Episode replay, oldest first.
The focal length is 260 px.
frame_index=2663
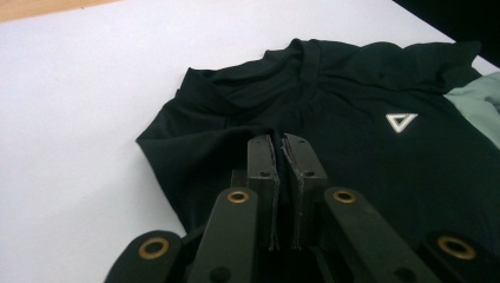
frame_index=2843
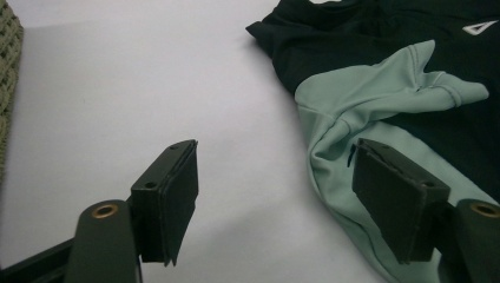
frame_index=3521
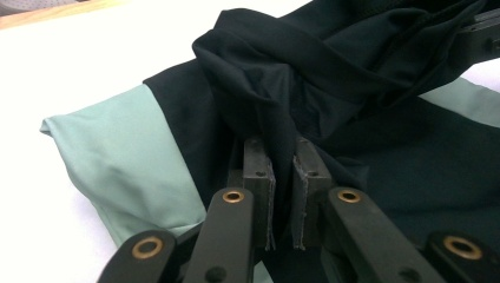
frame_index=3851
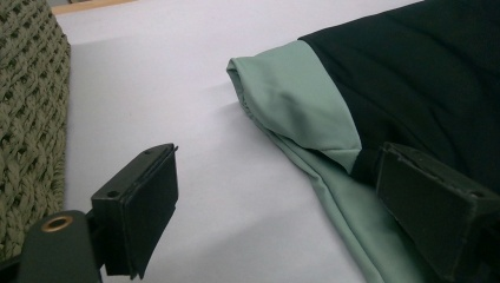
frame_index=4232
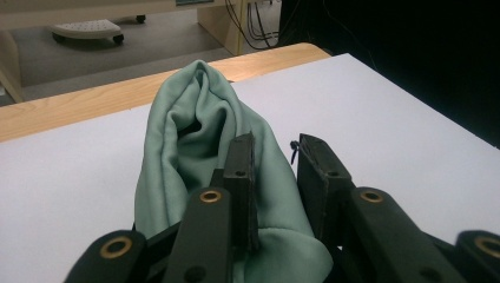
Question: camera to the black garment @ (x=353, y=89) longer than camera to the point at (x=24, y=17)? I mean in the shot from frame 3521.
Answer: no

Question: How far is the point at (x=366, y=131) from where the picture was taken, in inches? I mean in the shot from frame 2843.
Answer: 5.3

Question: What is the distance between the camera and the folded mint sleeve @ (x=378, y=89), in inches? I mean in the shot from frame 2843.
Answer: 5.6

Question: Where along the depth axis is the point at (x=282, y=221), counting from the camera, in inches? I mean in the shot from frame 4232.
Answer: 3.4

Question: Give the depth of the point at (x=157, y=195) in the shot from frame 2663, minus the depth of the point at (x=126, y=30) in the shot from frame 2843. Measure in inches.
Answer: -3.0

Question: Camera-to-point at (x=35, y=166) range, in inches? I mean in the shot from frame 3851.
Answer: 5.1

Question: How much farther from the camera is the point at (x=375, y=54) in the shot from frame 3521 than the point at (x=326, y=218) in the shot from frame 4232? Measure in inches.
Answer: 3.3

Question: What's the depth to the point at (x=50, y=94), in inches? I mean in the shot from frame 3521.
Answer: 8.4

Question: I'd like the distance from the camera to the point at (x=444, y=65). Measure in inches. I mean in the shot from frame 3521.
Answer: 6.4

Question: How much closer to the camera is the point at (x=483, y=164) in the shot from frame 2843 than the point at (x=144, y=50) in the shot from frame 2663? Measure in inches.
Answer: 4.5

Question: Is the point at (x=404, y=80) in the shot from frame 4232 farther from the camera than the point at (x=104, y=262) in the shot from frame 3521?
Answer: yes

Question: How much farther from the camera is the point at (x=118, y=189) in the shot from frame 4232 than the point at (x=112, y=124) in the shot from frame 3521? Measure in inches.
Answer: 3.3

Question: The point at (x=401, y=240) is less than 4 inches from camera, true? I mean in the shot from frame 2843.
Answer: yes

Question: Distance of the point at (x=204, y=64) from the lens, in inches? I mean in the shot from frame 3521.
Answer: 4.6

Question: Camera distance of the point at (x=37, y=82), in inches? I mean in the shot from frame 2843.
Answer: 7.8

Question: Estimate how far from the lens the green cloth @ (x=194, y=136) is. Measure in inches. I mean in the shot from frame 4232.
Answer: 4.8

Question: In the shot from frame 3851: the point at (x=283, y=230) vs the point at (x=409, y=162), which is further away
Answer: point at (x=283, y=230)

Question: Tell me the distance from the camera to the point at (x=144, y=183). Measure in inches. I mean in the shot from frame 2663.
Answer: 7.1

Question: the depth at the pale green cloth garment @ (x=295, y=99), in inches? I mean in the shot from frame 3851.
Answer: 5.9

